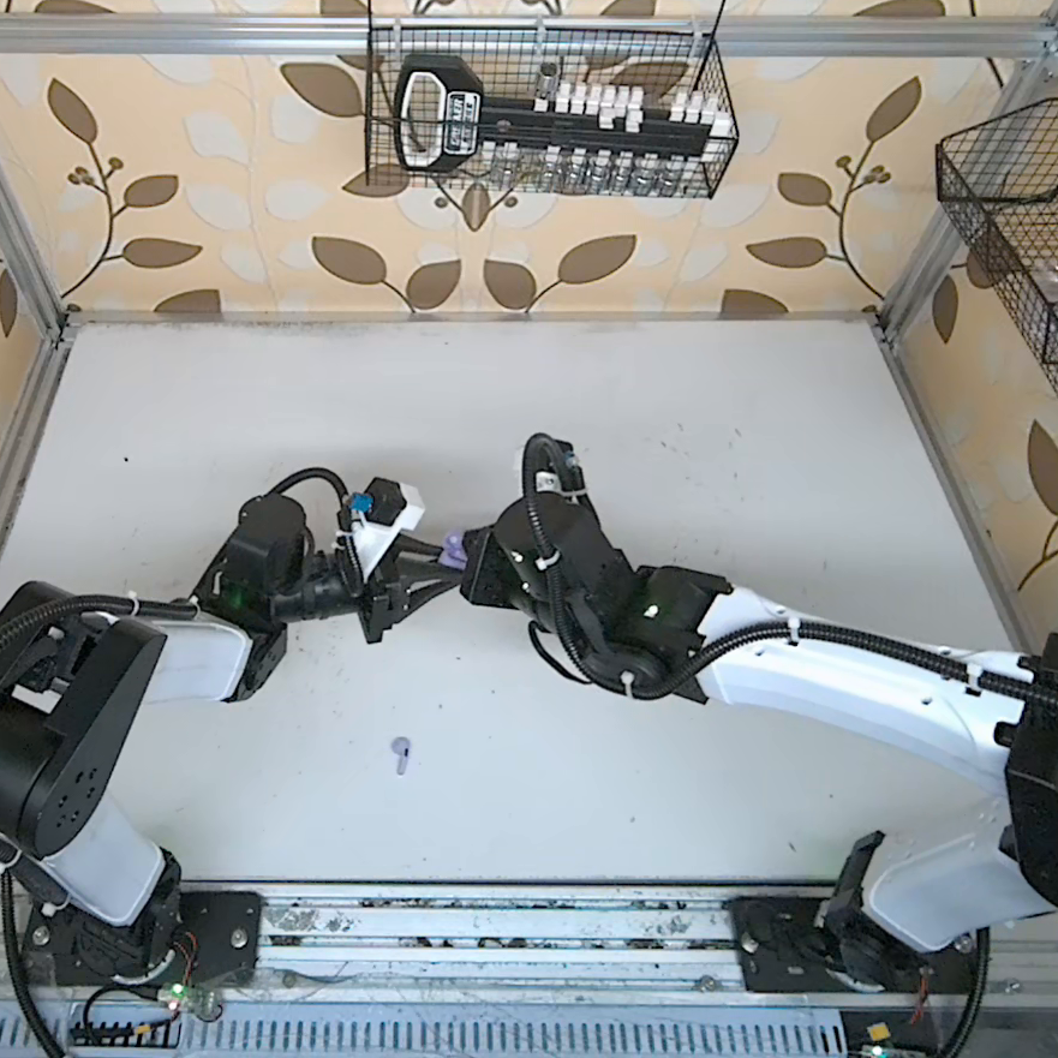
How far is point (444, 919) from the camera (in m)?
0.773
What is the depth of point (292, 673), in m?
0.927
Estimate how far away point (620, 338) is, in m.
1.214
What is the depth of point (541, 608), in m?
0.629
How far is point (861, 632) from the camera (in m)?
0.508
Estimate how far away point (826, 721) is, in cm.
52.0
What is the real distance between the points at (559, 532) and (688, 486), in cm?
50.4
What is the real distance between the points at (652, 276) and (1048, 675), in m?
0.813
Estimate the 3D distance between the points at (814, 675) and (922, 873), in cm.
19.1
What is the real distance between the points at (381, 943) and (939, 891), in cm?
44.4
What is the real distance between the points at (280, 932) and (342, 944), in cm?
5.5
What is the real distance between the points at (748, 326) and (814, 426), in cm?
18.8
